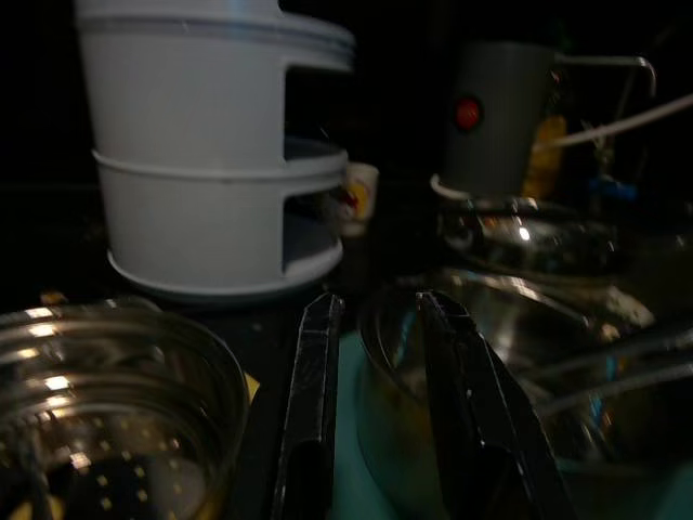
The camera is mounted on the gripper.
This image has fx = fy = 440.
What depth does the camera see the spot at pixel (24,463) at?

About 19.6 centimeters

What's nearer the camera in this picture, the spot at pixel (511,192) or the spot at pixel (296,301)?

The spot at pixel (296,301)

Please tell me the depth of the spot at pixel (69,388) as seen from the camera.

About 22.3 centimeters

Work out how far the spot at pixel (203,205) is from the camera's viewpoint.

About 34.1 centimeters

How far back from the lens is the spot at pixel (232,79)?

About 31.4 centimeters

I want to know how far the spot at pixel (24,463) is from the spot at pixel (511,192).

About 56.8 centimeters

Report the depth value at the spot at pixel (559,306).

About 24.5 centimeters

